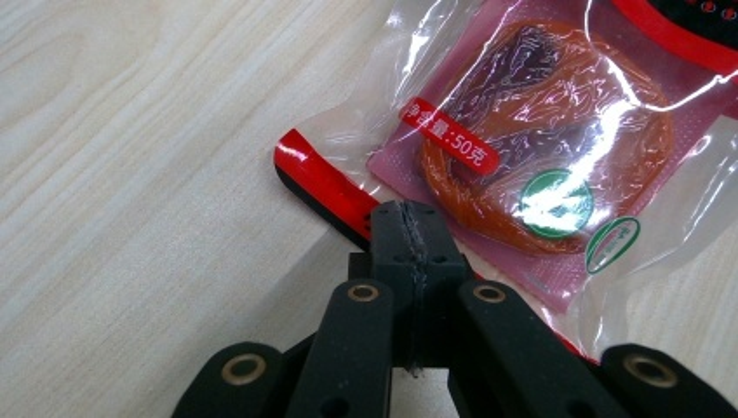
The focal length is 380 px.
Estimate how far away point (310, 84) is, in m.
0.128
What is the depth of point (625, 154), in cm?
9.6
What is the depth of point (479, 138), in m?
0.097
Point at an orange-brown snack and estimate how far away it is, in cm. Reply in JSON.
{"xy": [543, 94], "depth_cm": 9.7}
